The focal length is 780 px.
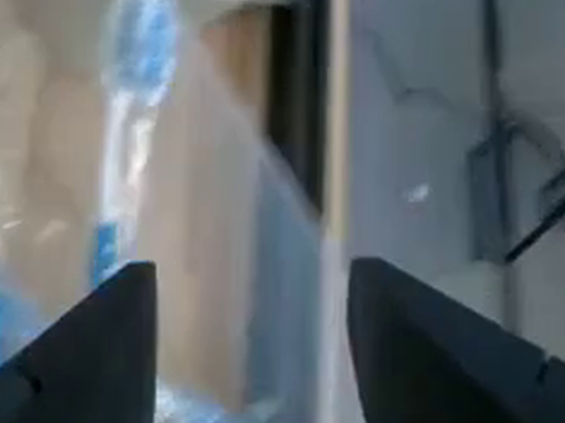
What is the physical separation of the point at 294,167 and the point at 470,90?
1723 millimetres

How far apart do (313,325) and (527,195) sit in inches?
70.43

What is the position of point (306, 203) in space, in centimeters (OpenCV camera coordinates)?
(0.8, -0.4, 30.0)

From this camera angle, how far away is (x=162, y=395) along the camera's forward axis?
241mm

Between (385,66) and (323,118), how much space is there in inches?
58.58

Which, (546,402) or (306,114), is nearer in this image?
(546,402)

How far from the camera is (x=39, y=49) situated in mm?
258

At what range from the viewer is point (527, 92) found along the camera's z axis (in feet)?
6.91

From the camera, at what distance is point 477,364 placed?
0.08 m

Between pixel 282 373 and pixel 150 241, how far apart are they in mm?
63

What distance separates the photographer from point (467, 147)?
188.3cm

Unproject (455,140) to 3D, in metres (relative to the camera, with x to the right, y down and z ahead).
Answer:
(0.394, -0.168, 1.854)

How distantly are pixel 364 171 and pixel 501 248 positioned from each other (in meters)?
0.41

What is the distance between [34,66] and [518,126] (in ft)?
6.27

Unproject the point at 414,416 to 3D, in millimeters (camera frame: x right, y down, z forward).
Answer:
(13, 21, 85)

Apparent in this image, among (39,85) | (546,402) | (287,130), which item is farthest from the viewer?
(287,130)

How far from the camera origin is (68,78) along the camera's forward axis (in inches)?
10.40

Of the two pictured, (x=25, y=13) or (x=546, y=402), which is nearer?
(x=546, y=402)

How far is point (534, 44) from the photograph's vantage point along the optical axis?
2197 millimetres

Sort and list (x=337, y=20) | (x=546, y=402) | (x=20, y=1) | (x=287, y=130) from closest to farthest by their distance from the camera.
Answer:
(x=546, y=402)
(x=20, y=1)
(x=287, y=130)
(x=337, y=20)

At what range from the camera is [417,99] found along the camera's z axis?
1.80 m

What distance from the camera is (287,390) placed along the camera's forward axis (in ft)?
0.84

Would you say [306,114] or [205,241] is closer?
[205,241]
